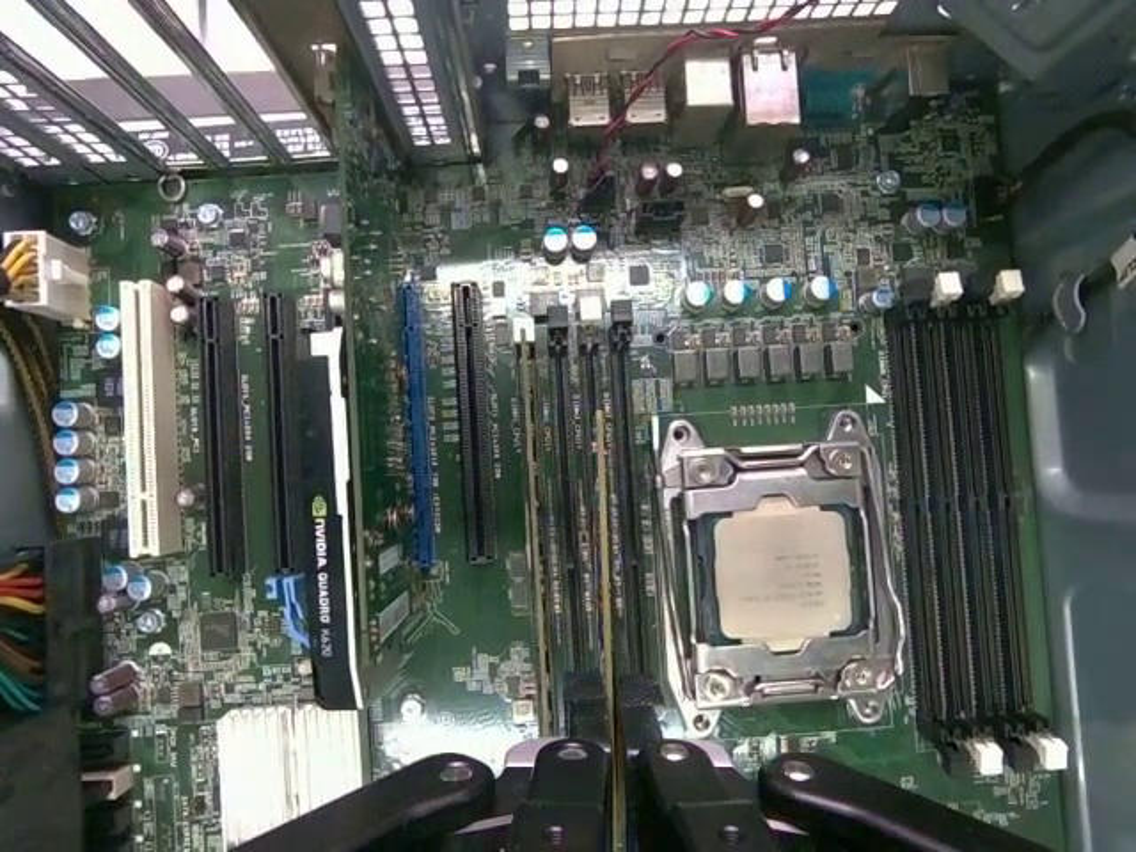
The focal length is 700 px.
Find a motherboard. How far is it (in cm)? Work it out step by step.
Location: (471, 460)
Endpoints: (59, 461), (1028, 454)
Size in pixels = sqrt((1028 - 59)^2 + (461 - 454)^2) = 969 px
Real size: about 31.8 cm
Depth = focal length * real size / size in pixels = 700 * 31.8 / 969 = 23.0 cm
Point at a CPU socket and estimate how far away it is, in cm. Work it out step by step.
Location: (778, 602)
Endpoints: (770, 445), (787, 701)
Size in pixels = sqrt((787 - 770)^2 + (701 - 445)^2) = 257 px
Real size: about 8.3 cm
Depth = focal length * real size / size in pixels = 700 * 8.3 / 257 = 22.6 cm
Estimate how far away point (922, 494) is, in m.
0.23
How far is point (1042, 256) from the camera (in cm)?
22.8
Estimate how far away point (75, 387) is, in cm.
22.8
